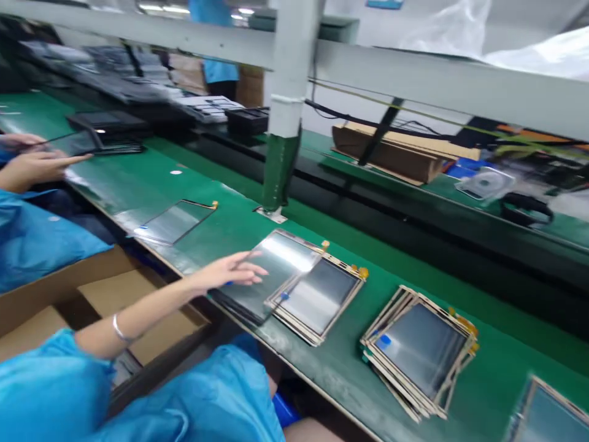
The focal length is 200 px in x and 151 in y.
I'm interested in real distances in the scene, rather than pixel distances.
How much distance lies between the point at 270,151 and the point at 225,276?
1.079 feet

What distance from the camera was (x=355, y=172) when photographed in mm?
1045

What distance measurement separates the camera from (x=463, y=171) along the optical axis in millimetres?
2518

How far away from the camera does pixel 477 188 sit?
3.180ft

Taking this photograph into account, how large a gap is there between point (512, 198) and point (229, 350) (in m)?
1.480

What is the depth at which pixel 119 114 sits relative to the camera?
895 millimetres

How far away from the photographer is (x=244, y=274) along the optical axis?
340 millimetres

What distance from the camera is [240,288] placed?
409 millimetres

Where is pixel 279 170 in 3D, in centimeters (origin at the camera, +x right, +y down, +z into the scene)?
(-3.5, -14.5, 42.7)

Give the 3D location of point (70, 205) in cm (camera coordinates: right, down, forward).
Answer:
(-80.1, -7.5, 65.9)

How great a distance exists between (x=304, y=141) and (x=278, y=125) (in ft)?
3.066

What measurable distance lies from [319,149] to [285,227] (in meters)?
0.846

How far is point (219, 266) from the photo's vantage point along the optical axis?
34.1 cm

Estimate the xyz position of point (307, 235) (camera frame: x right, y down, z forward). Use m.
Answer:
(0.033, 0.052, 0.548)

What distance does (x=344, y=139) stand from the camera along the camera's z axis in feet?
3.518

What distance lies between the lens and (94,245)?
60.5 centimetres
